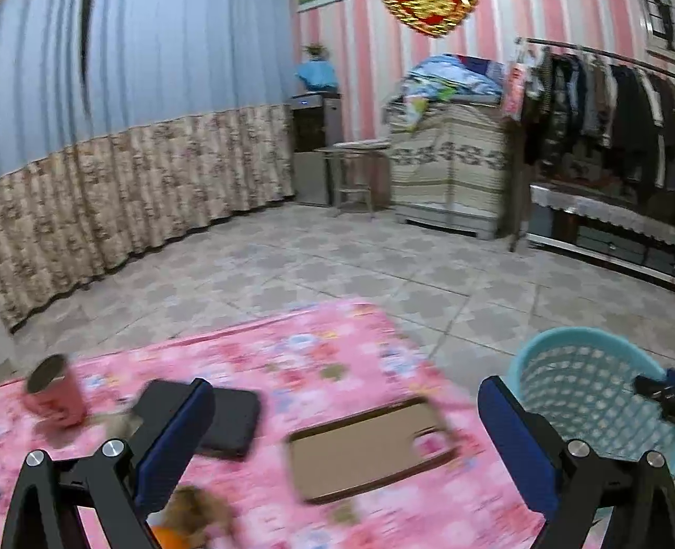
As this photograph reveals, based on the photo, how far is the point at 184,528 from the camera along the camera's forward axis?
16.6 cm

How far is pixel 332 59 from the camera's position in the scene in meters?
2.46

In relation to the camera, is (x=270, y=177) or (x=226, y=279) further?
(x=270, y=177)

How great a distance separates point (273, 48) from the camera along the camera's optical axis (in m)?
2.40

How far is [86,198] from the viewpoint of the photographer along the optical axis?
1594 mm

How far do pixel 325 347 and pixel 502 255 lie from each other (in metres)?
1.65

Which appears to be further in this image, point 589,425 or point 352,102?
point 352,102

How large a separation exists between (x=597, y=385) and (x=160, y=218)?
8.416 feet

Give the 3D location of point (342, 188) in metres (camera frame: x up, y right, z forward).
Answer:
(0.703, 0.037, 2.593)

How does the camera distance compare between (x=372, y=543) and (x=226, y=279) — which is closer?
(x=372, y=543)

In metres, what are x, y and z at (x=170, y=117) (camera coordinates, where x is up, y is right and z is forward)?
(1.178, -1.233, 1.963)

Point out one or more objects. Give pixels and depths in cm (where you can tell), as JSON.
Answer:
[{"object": "dark wallet", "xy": [230, 419], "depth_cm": 27.6}, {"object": "pink tabletop", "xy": [345, 335], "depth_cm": 40.3}, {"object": "phone case", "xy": [371, 455], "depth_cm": 24.6}, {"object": "red cup", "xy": [52, 393]}]

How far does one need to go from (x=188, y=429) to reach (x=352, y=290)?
138.2 centimetres

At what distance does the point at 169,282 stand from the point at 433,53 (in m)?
2.43

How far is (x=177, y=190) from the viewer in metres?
2.21

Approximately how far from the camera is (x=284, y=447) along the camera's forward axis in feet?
0.85

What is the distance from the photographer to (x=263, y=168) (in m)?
2.74

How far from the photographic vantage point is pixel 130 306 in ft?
4.80
